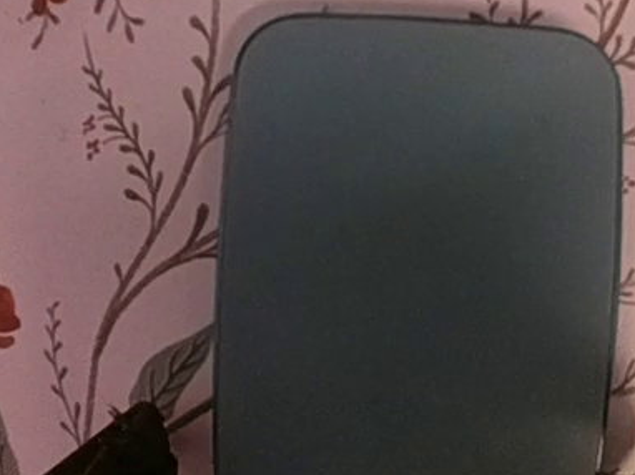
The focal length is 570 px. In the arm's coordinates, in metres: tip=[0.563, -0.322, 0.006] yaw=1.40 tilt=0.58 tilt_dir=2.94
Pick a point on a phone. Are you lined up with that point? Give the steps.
Phone: pixel (418, 271)
Where the gripper would land: (405, 441)
Offset right in the picture: about 0.001 m
Offset up in the picture: about 0.033 m
Picture right, in the arm's axes = (cos(yaw), sin(yaw)) = (cos(1.40), sin(1.40)) = (0.170, 0.985)
Picture up, in the arm's axes = (-sin(yaw), cos(yaw)) = (-0.985, 0.170)
Move = offset right * picture right + offset up * picture up = 0.001 * (0.170, 0.985) + 0.033 * (-0.985, 0.170) = (-0.032, 0.007) m
Target = tip + move = (0.563, -0.322) + (-0.032, 0.007) = (0.531, -0.315) m
Distance to move = sqrt((-0.032)^2 + 0.007^2) = 0.033 m
Lined up (within 0.02 m)? 0.033 >= 0.02, so no
